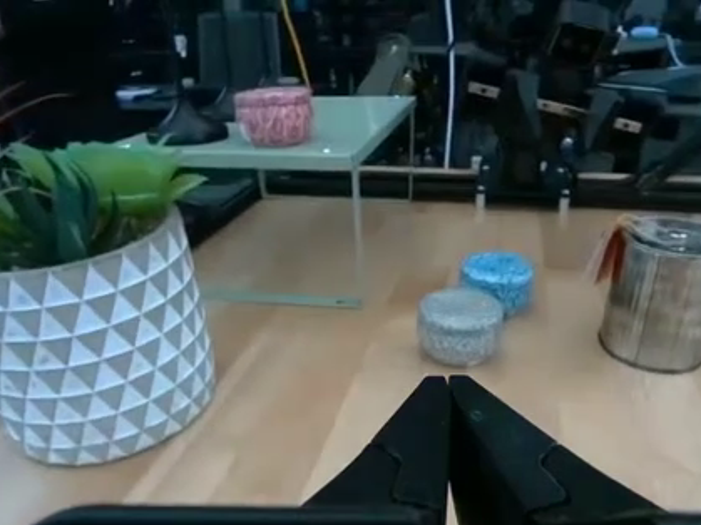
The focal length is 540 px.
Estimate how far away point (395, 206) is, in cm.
71.0
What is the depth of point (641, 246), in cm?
35.5
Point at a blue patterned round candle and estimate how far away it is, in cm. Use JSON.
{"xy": [497, 271], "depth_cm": 44.3}
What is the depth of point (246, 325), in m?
0.447
